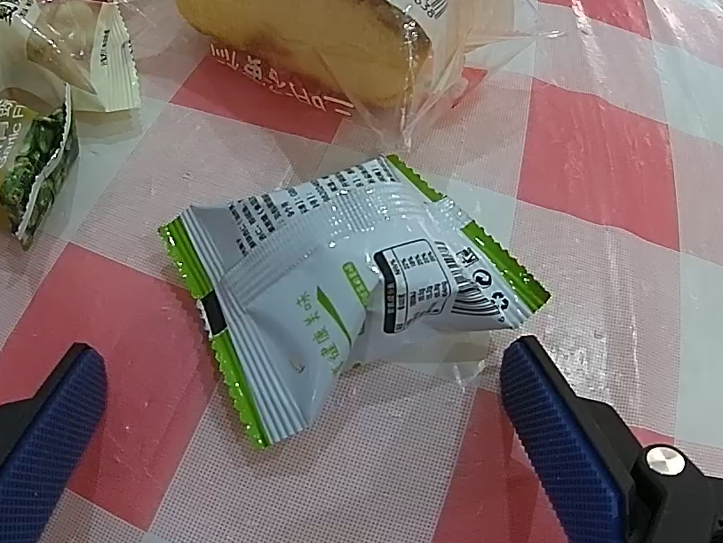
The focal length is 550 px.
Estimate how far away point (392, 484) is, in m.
0.104
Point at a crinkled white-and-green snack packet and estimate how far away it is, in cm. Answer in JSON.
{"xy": [310, 281], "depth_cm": 10.5}
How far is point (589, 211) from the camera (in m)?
0.144
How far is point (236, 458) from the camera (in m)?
0.108
